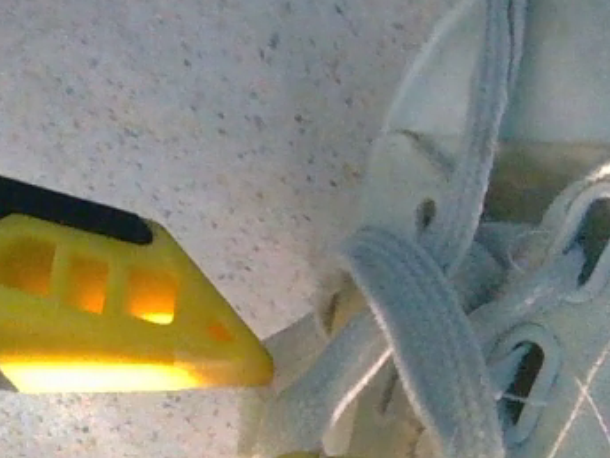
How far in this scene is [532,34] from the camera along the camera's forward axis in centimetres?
13.8

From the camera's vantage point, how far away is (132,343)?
0.13 metres

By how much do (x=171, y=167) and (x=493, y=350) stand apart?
16.7cm

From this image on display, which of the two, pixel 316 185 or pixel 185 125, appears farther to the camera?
pixel 185 125

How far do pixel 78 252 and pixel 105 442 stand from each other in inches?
7.38

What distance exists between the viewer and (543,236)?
5.32 inches

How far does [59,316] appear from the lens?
0.396 feet

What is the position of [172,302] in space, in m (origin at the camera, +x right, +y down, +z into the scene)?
(-0.025, 0.014, 0.134)

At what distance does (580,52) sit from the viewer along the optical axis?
0.13m

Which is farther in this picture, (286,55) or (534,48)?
(286,55)

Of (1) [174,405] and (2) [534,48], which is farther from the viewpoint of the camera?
(1) [174,405]

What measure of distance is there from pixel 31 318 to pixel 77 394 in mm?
196

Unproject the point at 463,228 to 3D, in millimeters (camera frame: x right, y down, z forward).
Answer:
(31, 0, 137)

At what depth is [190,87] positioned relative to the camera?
0.864 feet

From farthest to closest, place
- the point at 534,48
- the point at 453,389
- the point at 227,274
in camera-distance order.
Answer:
the point at 227,274, the point at 534,48, the point at 453,389

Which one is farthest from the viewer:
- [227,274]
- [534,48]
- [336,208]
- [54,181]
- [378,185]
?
[54,181]

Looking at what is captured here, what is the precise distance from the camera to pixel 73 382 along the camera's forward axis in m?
0.15

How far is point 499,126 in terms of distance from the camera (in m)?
0.14

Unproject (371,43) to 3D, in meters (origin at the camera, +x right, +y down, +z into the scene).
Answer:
(0.021, -0.059, 0.220)

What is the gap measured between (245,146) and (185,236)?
43 mm

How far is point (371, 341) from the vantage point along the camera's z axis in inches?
4.79

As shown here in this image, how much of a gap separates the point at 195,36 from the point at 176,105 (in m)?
0.03

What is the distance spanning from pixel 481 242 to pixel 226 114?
0.14 metres
